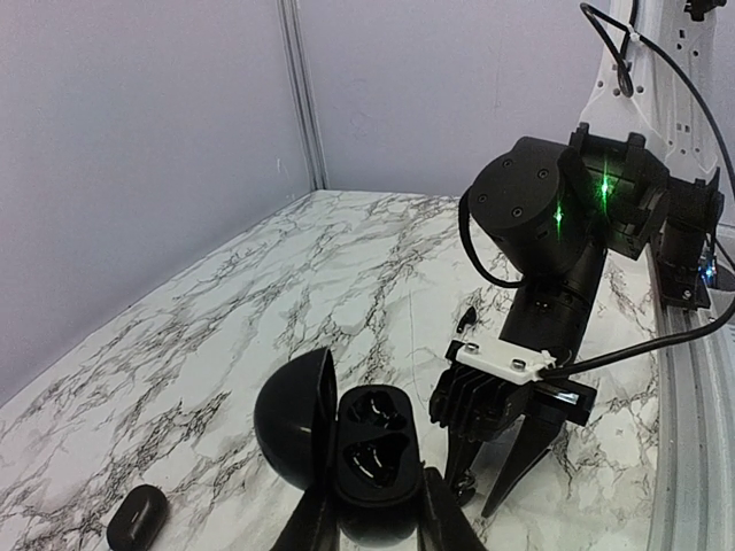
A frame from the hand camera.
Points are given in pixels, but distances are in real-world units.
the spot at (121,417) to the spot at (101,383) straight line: 8.4 cm
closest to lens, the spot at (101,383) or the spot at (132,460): The spot at (132,460)
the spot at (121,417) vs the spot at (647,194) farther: The spot at (121,417)
